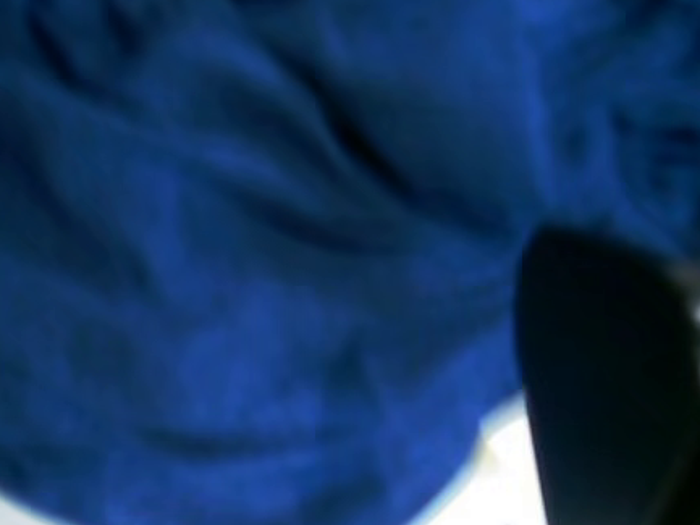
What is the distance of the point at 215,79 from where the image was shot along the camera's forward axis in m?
0.196

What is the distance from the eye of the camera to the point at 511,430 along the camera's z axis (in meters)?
0.225

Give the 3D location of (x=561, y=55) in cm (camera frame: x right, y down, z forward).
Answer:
(4.4, -4.4, 20.5)

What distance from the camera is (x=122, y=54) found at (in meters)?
0.198

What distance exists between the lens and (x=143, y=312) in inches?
7.45

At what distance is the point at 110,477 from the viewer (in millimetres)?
193

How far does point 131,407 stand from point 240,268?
0.128ft

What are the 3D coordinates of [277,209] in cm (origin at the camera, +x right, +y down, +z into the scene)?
(-1.7, -1.2, 20.1)

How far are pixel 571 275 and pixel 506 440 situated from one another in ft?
0.445

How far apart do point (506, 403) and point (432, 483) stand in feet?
0.084

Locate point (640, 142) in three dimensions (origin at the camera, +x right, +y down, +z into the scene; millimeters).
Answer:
(65, -27, 220)

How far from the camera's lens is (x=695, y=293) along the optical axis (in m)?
0.080

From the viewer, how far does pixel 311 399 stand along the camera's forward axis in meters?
0.198

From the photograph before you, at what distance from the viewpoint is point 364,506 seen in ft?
0.670

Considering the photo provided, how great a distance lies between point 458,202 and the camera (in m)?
0.204

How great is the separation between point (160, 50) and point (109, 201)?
1.37 inches
